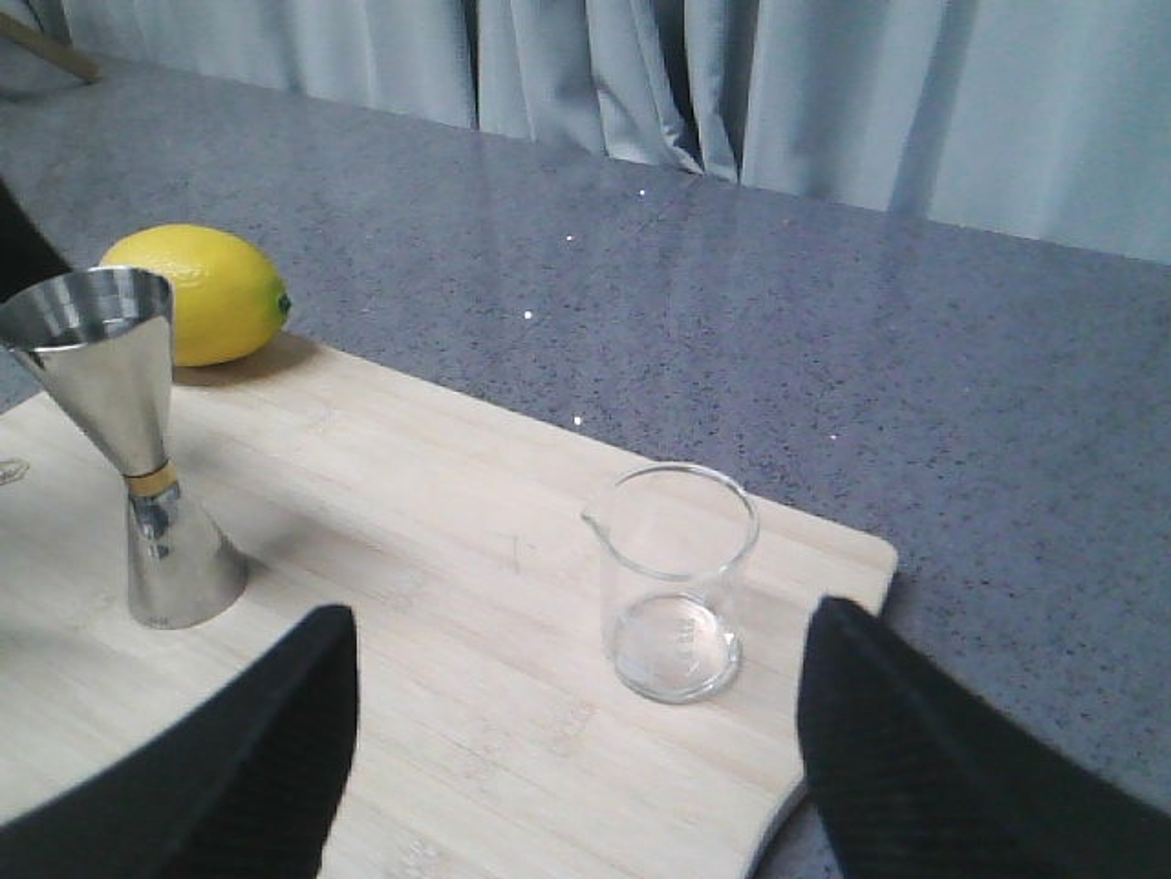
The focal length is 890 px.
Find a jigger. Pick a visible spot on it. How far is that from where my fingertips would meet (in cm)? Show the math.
Where the fingertips would meet: pixel (598, 664), depth ~ 11.7 cm
Jigger: pixel (92, 334), depth ~ 26.7 cm
Forward = object depth - fingertip depth = 26.7 - 11.7 = 15.0 cm
Right of the fingertips ~ -14.8 cm
Down from the fingertips ~ -5.7 cm
Total distance = sqrt(forward**2 + right**2 + down**2) = sqrt(15.0**2 + (-14.8)**2 + (-5.7)**2) = 21.8 cm
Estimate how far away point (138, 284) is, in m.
0.267
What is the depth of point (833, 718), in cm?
10.3
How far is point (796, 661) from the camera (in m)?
0.298
